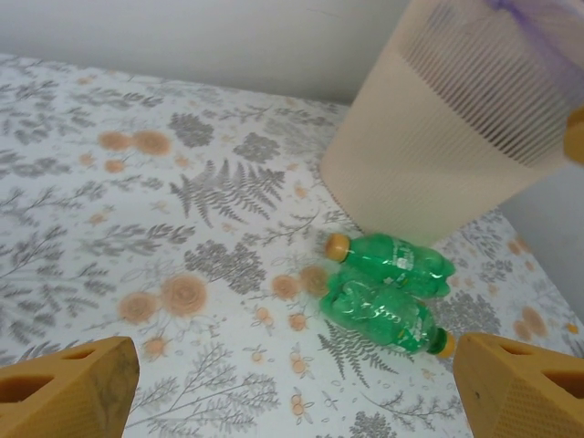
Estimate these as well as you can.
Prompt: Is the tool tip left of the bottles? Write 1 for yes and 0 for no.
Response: 1

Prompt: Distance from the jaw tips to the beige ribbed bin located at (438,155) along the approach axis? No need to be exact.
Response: 29 centimeters

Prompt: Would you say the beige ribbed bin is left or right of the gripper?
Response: Right

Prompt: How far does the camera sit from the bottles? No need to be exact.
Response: 35 centimeters

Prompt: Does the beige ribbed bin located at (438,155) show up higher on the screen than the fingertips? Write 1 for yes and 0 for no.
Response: 1

